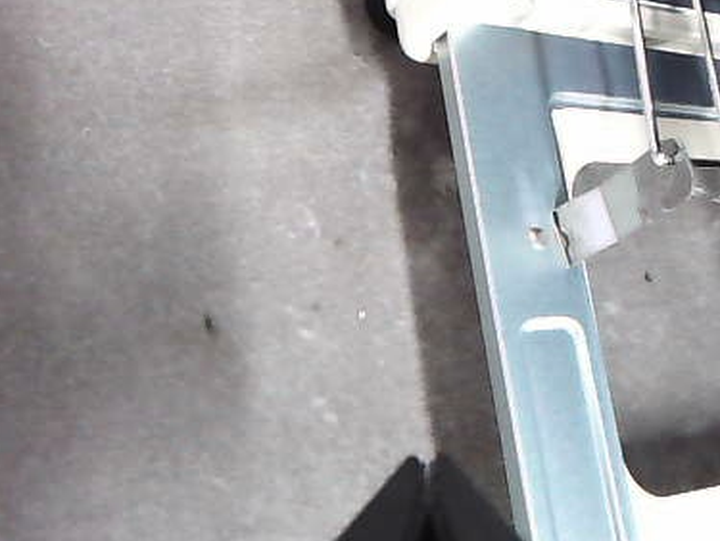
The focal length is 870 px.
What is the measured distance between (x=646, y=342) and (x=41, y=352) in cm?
17.9

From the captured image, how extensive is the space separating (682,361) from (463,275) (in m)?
0.086

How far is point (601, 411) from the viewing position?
0.207 meters

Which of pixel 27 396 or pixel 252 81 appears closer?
pixel 27 396

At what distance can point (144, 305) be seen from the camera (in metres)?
0.210

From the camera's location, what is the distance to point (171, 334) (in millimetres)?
211

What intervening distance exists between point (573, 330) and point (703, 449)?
97mm

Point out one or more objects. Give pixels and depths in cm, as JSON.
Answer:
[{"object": "grey table", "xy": [91, 290], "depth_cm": 20.6}]

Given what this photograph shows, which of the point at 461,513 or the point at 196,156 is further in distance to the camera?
the point at 196,156

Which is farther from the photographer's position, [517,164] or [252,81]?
[252,81]

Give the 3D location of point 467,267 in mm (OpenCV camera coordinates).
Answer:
(31, -1, 254)

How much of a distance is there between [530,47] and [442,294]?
0.072m

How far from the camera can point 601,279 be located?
274 millimetres

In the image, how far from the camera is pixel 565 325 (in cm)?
20.9

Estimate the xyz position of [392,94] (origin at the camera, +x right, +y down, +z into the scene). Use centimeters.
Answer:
(1.0, -5.2, 25.8)

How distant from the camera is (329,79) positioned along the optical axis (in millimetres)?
250

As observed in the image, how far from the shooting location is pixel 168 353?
0.687 feet

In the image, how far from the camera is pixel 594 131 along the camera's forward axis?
0.766 ft
